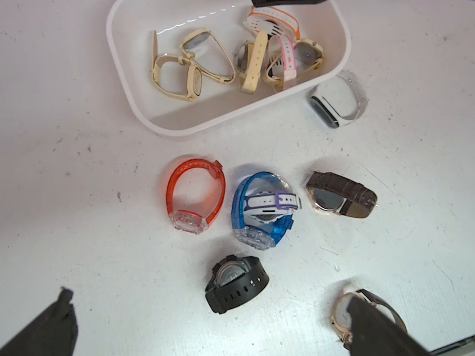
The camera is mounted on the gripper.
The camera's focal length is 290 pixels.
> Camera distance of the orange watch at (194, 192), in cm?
Roughly 33 cm from the viewpoint.
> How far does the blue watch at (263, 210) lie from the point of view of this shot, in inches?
Depth: 12 in.
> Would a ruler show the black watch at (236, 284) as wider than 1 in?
yes
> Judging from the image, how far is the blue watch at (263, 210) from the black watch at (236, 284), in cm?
It comes to 8 cm.
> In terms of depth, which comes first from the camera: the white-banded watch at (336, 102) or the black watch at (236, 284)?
The black watch is closer.
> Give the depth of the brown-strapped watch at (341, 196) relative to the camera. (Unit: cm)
Roughly 29 cm.
